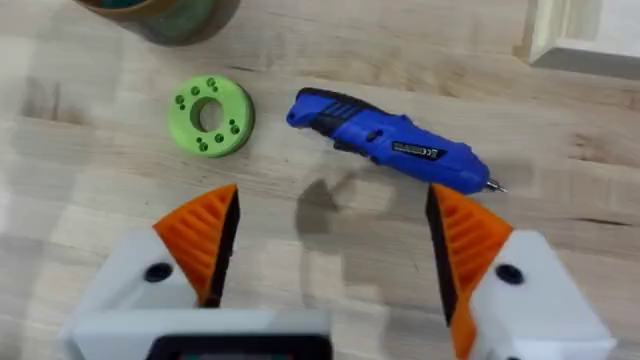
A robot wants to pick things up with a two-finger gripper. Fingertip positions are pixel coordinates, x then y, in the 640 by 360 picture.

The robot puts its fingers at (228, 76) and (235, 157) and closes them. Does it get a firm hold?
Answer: Yes

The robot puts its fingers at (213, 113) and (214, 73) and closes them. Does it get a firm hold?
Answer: Yes

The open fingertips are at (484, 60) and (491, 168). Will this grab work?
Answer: No

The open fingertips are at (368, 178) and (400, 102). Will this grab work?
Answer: Yes

